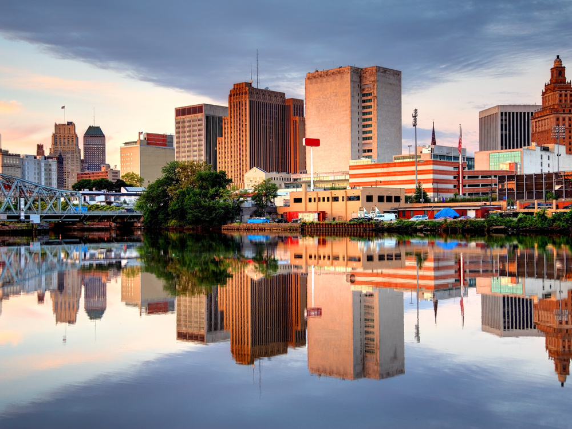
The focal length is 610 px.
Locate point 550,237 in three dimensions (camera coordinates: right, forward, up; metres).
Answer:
(28.22, 66.12, -2.51)

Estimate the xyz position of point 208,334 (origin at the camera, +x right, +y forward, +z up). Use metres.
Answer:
(-2.19, 17.42, -3.41)

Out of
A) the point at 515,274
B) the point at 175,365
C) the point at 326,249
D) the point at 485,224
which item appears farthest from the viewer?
the point at 485,224

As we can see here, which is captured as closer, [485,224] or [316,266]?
[316,266]

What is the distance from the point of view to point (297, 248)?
55026 mm

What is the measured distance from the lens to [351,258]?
4205 cm

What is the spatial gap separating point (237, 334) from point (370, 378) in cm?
533

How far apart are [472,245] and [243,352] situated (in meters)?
43.1

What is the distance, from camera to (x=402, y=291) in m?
24.9

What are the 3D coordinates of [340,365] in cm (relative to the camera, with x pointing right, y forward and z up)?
(126, 1412, -346)

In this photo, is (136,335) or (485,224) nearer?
(136,335)

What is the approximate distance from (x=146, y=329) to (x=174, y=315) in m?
2.39

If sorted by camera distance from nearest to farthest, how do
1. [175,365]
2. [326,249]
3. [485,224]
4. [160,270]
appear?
[175,365], [160,270], [326,249], [485,224]

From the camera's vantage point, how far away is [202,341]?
650 inches

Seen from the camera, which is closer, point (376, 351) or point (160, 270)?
point (376, 351)

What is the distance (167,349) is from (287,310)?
6.16m

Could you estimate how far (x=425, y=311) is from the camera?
2036 centimetres

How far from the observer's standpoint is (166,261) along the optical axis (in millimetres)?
42208

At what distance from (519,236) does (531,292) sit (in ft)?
165

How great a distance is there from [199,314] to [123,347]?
4.91 metres

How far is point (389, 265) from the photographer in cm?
3545

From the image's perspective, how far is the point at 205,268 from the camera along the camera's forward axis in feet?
118

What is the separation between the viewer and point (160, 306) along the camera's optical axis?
2249 centimetres
